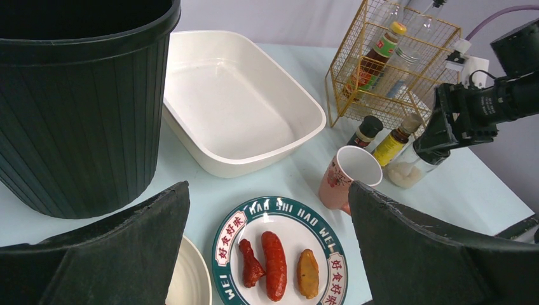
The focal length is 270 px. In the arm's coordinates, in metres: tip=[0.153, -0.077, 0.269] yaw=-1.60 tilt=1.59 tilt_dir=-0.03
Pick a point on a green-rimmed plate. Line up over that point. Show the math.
Green-rimmed plate: pixel (279, 215)
Spot straight below the gripper: (213, 304)
Offset right in the image ≈ 0.089 m
Offset up in the image ≈ 0.133 m
Image right, in the arm's axes = (cos(yaw), sin(yaw)) = (cos(-1.60), sin(-1.60)) = (-0.029, -1.000)
Image up, in the arm's axes = (-sin(yaw), cos(yaw)) = (1.000, -0.029)
Move = offset right · image right + offset up · image up = 0.089 · (-0.029, -1.000) + 0.133 · (1.000, -0.029) = (0.130, -0.093) m
Goal = tip + move = (0.153, -0.077) + (0.130, -0.093) = (0.283, -0.170) m
Length of the move = √(0.130² + (-0.093)²) = 0.160 m
Lined up already (within 0.02 m)? 0.160 ≥ 0.02, so no
